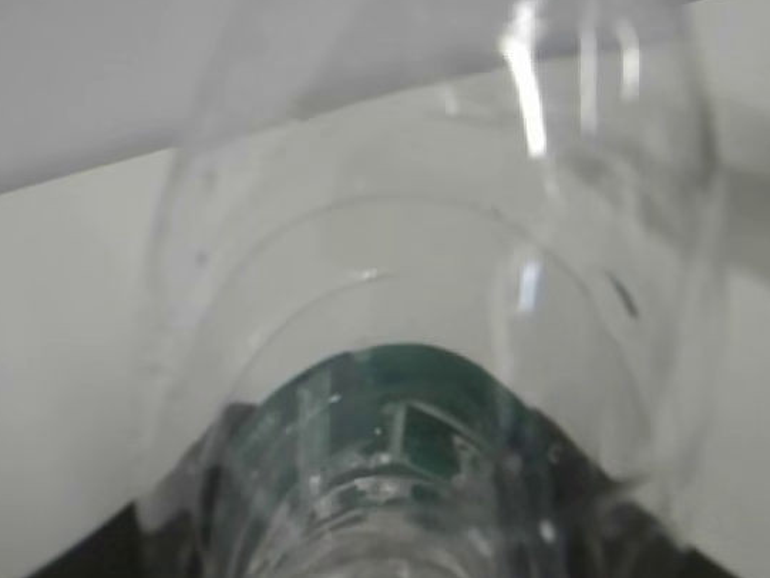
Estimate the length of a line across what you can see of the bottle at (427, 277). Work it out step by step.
Physical size ~ 21.8 cm
Opposite edges: (150, 277), (720, 277)
Size in the image = 720 - 150 = 570 px
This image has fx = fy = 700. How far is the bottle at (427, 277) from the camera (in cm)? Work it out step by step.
Depth = focal length * physical size / size in the image = 700 * 21.8 / 570 = 26.8 cm
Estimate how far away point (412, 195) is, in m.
0.31
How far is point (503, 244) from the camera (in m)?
0.28
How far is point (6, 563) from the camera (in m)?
0.17
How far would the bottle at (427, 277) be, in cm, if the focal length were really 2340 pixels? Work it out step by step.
Depth = focal length * physical size / size in the image = 2340 * 21.8 / 570 = 89.5 cm
